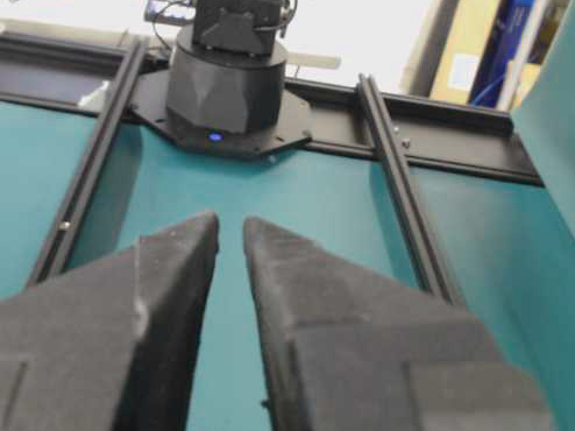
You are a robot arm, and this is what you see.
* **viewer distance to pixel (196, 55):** 75.5 cm
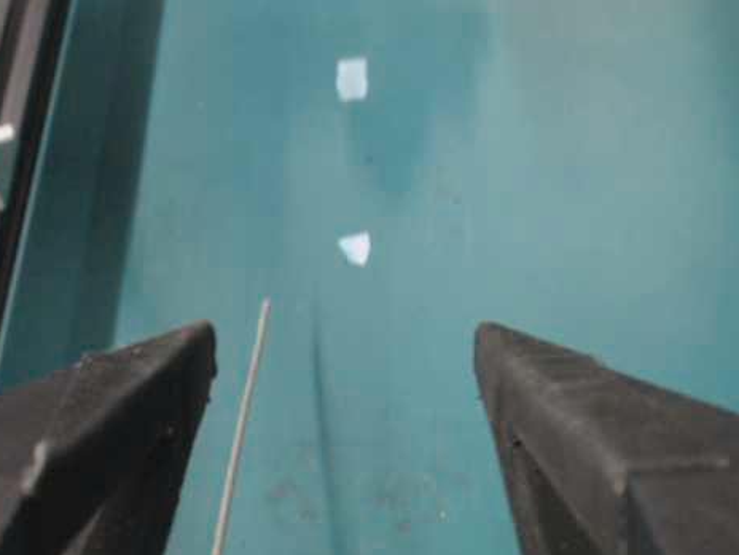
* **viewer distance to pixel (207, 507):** 28.4 cm
